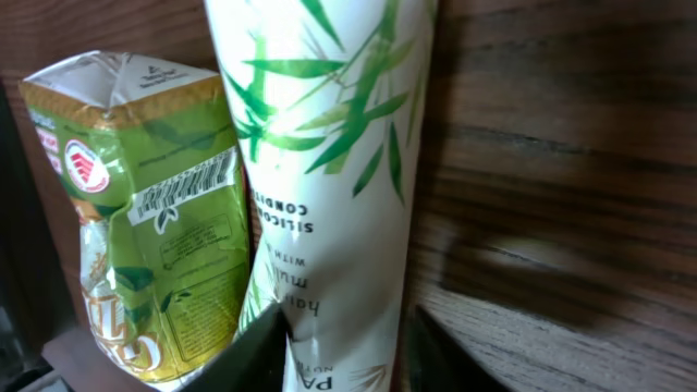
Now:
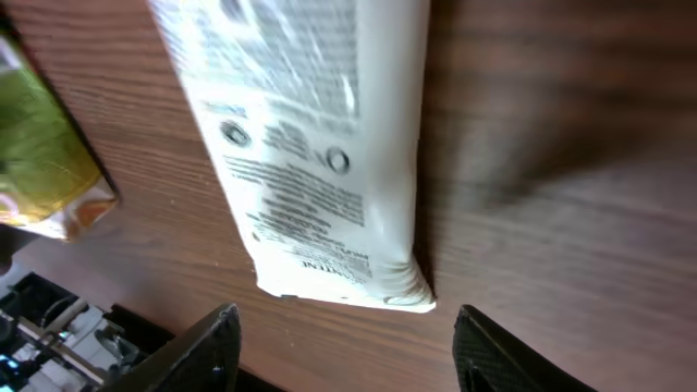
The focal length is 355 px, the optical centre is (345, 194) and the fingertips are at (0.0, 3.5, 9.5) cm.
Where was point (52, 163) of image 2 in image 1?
[216, 302]
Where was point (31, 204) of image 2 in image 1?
[175, 355]
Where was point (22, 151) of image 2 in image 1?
[194, 284]
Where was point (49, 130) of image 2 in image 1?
[229, 259]
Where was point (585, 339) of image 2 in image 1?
out of view
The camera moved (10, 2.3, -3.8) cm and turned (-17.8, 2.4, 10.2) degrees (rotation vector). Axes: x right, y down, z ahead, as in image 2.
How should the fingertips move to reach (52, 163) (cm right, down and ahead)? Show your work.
In image 1: (216, 302)
Lens distortion: small
Corrected for the turn = (216, 302) rotated by (17.8, -2.4, -10.2) degrees = (217, 211)
Disparity in x = 217 - 52 = 165 px
Pixels from centre = 217 - 345 = -128 px
Depth = (focal length * move right - pixels from centre * move ahead) / disparity = (355 * 10 - (-128) * (-3.8)) / 165 = (3550 - 486.4) / 165 = 3063.6 / 165 = 18.6 cm
Right of the camera: about -15.6 cm
Down from the camera: about -1.6 cm
Offset = (right, down, depth) - fingertips = (-15.6, -1.6, 18.6) - (0.0, 3.5, 9.5) = (-15.6, -5.1, 9.1) cm
Is that point where the fingertips would close? no
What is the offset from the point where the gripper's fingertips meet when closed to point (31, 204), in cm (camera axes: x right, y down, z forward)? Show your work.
In image 1: (175, 355)
Lens distortion: small
Corrected for the turn = (175, 355) rotated by (17.8, -2.4, -10.2) degrees = (193, 263)
Disparity in x = 193 - 31 = 162 px
Pixels from centre = 193 - 345 = -152 px
Depth = (focal length * move right - pixels from centre * move ahead) / disparity = (355 * 10 - (-152) * (-3.8)) / 162 = (3550 - 577.6) / 162 = 2972.4 / 162 = 18.3 cm
Right of the camera: about -16.5 cm
Down from the camera: about 0.5 cm
Offset = (right, down, depth) - fingertips = (-16.5, 0.5, 18.3) - (0.0, 3.5, 9.5) = (-16.5, -3.0, 8.8) cm
Is that point where the fingertips would close? no
